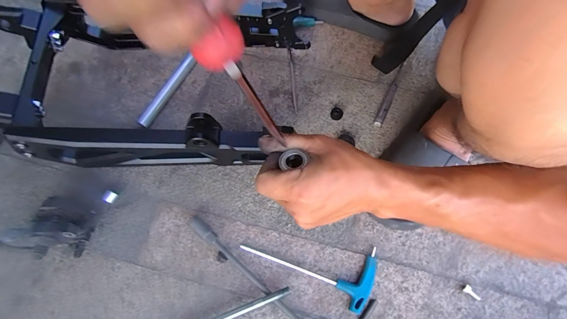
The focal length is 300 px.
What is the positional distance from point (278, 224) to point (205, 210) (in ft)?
0.38

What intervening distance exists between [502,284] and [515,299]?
2.3 centimetres

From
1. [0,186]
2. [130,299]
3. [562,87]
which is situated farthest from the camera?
[0,186]

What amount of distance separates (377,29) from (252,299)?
1.739 ft

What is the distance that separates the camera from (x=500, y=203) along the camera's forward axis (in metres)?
0.23

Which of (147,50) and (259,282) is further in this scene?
(147,50)

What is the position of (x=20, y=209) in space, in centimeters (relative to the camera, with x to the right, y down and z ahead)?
(-40.3, 7.6, 45.6)

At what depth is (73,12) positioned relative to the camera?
1.536 feet

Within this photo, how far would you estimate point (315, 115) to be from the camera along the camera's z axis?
51.8 cm

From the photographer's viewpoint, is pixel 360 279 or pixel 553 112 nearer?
pixel 553 112

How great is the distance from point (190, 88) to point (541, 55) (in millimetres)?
500

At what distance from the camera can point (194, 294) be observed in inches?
16.75

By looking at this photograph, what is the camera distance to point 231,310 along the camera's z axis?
0.42 m

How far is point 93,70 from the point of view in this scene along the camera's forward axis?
531 mm

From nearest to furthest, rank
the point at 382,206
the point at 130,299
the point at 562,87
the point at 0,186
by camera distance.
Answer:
the point at 562,87, the point at 382,206, the point at 130,299, the point at 0,186

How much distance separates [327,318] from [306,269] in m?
0.07

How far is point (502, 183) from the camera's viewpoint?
9.42 inches

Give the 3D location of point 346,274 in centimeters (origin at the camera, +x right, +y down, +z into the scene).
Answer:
(9.3, 16.9, 43.6)

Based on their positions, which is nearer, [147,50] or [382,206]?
[382,206]

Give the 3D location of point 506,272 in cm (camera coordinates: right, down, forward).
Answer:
(32.9, 16.6, 43.9)

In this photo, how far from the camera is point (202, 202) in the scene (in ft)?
1.54

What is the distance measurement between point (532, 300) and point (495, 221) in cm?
30.2

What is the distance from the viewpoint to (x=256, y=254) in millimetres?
445
